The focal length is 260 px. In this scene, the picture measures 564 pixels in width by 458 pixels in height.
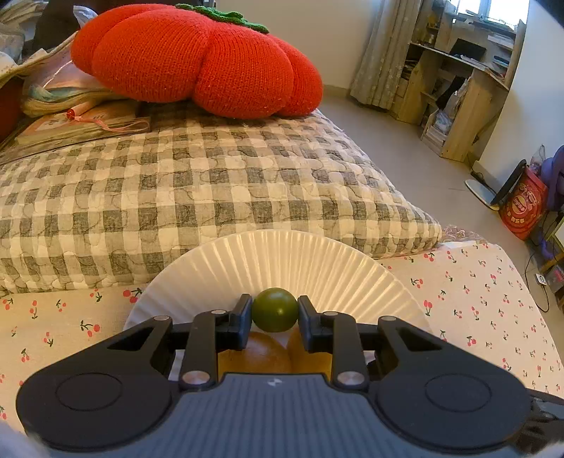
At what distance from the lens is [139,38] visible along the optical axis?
0.17 meters

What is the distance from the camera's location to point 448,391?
1.81 inches

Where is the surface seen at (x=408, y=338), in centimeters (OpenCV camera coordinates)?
(4.8, 3.4, 8.0)

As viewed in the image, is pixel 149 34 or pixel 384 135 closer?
pixel 149 34

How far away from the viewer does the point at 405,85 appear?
1.60 meters

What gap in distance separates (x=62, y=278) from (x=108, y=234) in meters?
0.07

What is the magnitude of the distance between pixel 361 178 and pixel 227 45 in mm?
194

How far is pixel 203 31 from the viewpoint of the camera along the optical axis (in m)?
0.20

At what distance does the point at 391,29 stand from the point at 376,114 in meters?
0.73

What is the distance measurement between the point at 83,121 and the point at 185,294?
0.28 metres

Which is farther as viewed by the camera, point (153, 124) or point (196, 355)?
point (153, 124)

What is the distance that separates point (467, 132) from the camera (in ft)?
4.18

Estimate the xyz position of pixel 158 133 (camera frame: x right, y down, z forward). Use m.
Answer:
(-0.122, -0.114, 0.242)

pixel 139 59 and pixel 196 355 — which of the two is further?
pixel 139 59

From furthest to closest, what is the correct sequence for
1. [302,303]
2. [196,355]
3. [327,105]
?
[327,105]
[302,303]
[196,355]

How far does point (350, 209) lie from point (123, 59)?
26.2cm

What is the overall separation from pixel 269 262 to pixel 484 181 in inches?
71.78

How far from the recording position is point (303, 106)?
0.30 meters

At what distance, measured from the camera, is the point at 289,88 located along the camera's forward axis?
256 mm

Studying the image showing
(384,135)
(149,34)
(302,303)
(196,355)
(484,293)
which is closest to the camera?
(196,355)

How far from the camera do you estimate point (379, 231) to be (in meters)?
0.24

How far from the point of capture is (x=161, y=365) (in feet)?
0.24

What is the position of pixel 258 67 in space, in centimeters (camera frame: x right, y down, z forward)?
(-1.6, -17.8, 22.6)
